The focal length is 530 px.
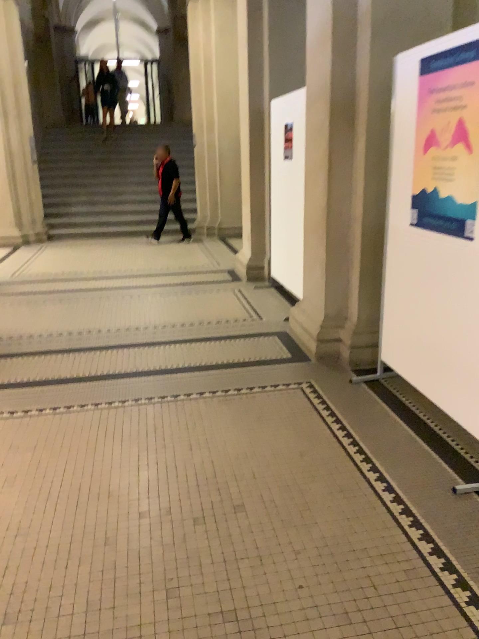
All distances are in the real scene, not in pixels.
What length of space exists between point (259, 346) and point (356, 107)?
5.95 ft

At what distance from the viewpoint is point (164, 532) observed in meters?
2.12

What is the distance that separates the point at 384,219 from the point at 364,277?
430 mm

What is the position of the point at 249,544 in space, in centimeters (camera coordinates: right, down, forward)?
(4, 88, 204)

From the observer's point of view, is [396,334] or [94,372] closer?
[396,334]

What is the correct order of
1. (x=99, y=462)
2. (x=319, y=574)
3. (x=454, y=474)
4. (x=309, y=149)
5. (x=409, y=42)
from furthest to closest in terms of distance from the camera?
(x=309, y=149) > (x=409, y=42) > (x=99, y=462) > (x=454, y=474) > (x=319, y=574)

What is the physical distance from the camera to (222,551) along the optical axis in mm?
2000

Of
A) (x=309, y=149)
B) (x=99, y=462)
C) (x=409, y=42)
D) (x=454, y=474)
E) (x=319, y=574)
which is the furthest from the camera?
(x=309, y=149)

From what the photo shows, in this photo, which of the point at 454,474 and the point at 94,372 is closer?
the point at 454,474

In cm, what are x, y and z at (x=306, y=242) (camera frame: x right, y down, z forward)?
(49, -51, 383)

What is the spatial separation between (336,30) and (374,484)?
271 cm

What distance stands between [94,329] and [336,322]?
210cm

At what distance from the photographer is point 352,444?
8.89 feet

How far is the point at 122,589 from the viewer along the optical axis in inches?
72.0

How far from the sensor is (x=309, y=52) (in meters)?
3.56

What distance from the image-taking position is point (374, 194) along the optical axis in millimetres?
3441

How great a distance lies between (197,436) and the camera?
2.84 metres

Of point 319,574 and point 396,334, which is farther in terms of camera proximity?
point 396,334

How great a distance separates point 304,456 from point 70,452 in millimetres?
1194

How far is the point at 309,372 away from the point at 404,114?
171 cm

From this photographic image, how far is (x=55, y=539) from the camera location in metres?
2.10

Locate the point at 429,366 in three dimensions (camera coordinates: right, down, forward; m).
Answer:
(1.02, 0.29, 2.85)

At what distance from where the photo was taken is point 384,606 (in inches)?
68.1
